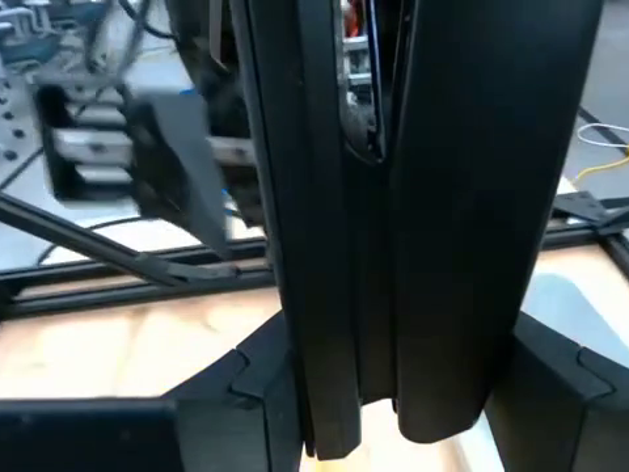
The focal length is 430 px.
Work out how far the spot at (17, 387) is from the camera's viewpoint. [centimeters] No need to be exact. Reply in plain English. Seen from the camera, the spot at (17, 387) lies at a depth of 45 centimeters.
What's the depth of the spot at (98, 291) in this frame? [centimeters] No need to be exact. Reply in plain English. The distance between the lens and the spot at (98, 291) is 52 centimeters.
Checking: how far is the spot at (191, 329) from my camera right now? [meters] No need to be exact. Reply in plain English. From where the picture was taken, the spot at (191, 329) is about 0.47 meters away.
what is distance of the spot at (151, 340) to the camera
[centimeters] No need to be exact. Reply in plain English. Measured from the camera, the spot at (151, 340) is 47 centimeters away.
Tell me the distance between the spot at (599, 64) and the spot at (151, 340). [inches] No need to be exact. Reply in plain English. As the crow flies, the spot at (599, 64) to the spot at (151, 340) is 142 inches.
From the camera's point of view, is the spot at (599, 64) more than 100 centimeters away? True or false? true
